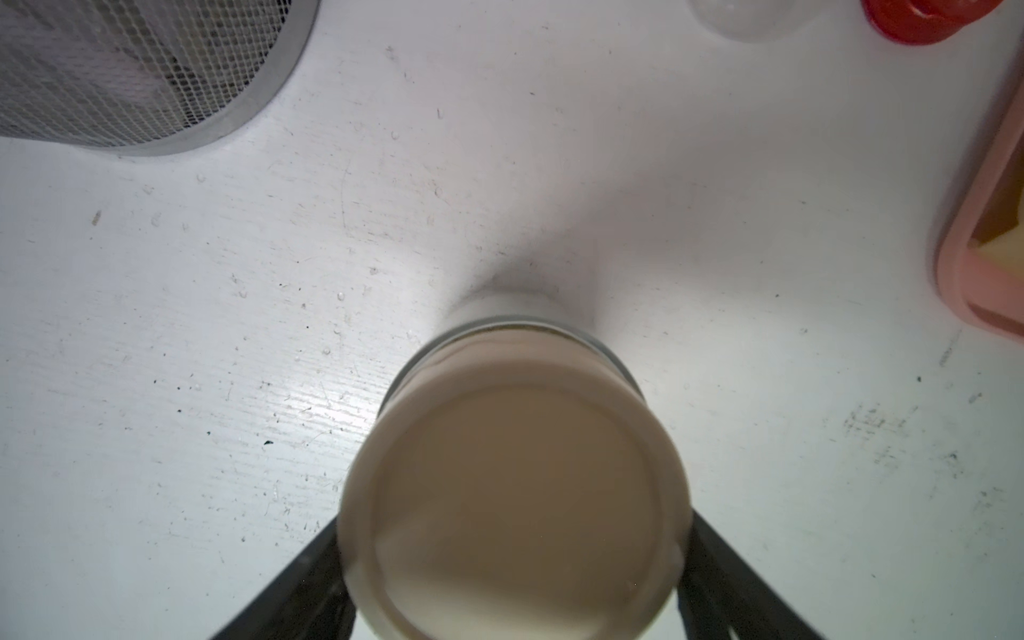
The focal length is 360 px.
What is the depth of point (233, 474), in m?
0.205
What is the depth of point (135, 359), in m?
0.192
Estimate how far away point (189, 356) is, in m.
0.193
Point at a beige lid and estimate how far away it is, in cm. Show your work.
Location: (513, 521)
Opposite edges: (345, 484), (685, 484)
Size in pixels = 685 - 345 = 340 px
Real size: about 6.8 cm
Distance = focal length * real size / size in pixels = 360 * 6.8 / 340 = 7.2 cm
